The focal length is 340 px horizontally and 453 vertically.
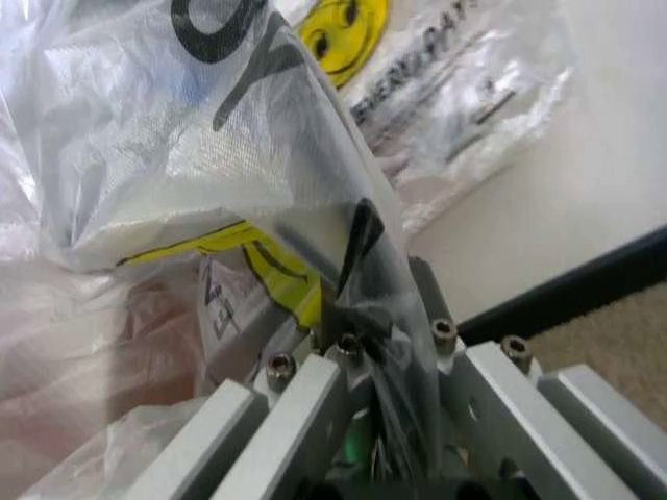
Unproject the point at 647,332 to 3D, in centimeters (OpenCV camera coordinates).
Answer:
(32.7, 6.3, 34.6)

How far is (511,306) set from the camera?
0.414 metres

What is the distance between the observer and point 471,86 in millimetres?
317

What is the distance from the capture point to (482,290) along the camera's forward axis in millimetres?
415

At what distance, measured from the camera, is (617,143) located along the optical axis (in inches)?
12.93

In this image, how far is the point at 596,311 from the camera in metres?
0.389

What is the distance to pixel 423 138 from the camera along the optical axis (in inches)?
12.99

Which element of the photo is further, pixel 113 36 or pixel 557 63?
pixel 557 63

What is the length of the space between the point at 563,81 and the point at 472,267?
0.169 metres

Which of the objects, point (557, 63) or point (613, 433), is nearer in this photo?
point (613, 433)

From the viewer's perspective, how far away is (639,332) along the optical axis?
351 mm

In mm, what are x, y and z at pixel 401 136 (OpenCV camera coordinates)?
(70, -84, 332)

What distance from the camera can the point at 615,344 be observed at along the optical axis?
0.358 m

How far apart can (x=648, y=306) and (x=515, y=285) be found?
0.128 metres

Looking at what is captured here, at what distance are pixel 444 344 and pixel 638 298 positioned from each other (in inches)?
16.25

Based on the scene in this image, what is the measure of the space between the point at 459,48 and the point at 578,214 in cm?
19.1

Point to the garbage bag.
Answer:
[312,177]

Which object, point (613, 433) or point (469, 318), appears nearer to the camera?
point (613, 433)
